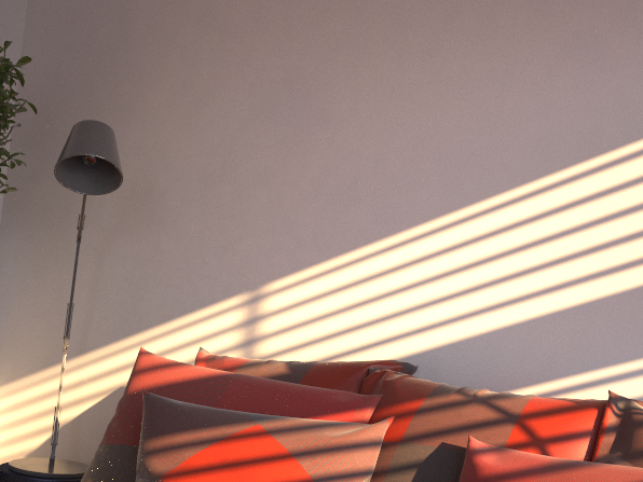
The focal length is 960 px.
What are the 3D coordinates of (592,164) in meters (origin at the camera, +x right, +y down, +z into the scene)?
(0.70, -0.19, 2.47)

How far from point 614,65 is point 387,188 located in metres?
0.73

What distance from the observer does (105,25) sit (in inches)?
150

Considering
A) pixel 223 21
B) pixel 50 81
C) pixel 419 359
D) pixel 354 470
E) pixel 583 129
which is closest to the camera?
pixel 354 470

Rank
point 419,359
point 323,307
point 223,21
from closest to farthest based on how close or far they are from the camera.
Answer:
point 419,359
point 323,307
point 223,21

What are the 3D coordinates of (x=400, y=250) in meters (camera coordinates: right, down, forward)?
(0.23, 0.03, 2.80)

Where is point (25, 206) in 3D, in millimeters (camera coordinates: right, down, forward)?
(-1230, -141, 3993)

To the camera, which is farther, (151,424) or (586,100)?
(586,100)

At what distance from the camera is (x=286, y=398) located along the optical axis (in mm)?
2393

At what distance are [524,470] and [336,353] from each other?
3.49 feet

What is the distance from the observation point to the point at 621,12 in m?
2.48

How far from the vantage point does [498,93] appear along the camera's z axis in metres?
2.67

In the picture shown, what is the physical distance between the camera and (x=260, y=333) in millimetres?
3096

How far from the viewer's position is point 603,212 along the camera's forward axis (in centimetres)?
243

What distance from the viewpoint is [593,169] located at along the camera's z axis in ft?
8.09

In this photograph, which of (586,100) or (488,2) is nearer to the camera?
(586,100)

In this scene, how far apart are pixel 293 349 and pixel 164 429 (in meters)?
0.85

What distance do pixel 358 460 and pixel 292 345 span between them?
894mm

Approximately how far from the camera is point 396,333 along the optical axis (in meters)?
2.77

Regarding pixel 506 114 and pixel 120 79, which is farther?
pixel 120 79

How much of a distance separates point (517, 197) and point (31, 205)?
220cm

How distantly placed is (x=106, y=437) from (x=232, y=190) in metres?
1.07

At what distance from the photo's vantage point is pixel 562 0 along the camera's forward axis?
2589 mm
